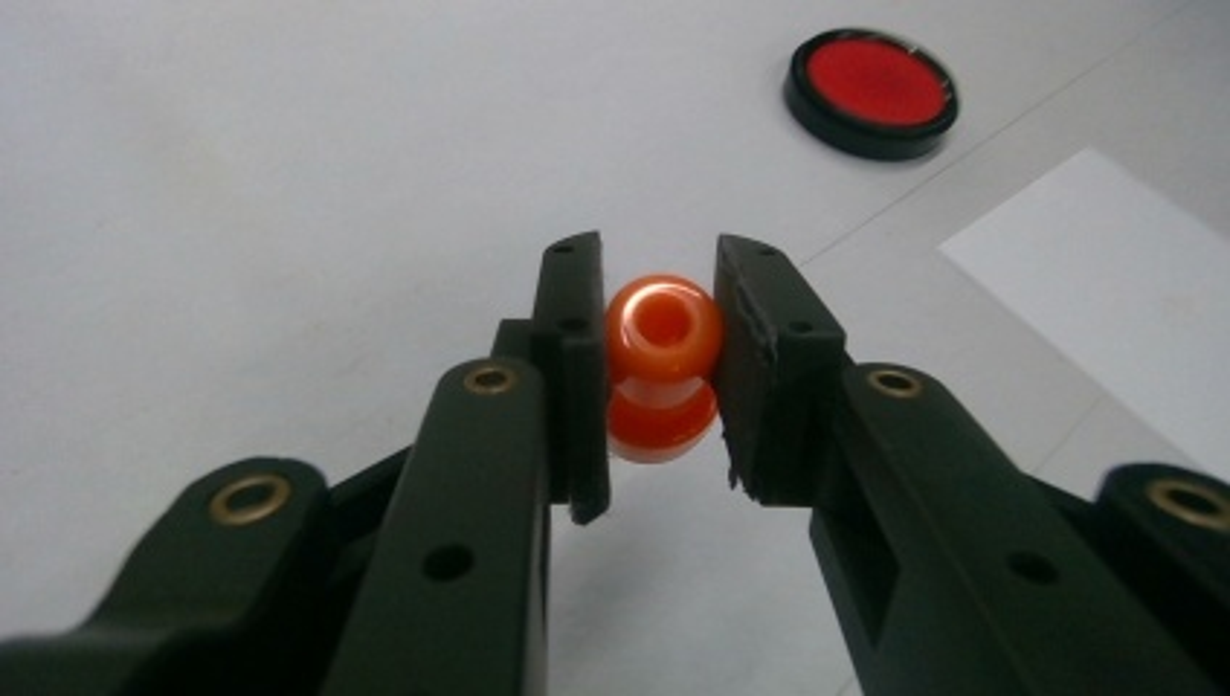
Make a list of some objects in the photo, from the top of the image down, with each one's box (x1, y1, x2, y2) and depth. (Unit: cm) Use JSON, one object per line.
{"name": "red and black button", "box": [786, 29, 957, 160], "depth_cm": 24.5}
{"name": "white paper sheet", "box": [940, 151, 1230, 478], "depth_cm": 22.3}

